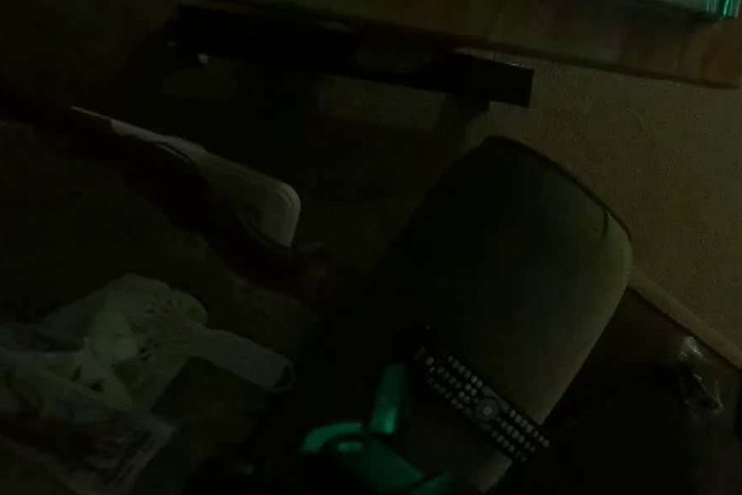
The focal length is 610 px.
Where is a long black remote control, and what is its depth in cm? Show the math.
Location: (508, 425)
Edge pixels: (405, 340), (536, 451)
Size in the image = √((536 − 405)² + (451 − 340)²) = 172 px
True size ≈ 17.3 cm
Distance = focal length × true size ÷ size in the image = 610 × 17.3 ÷ 172 = 61.4 cm
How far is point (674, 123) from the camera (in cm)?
117.1
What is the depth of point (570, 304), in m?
0.645
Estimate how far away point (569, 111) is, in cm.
110.3
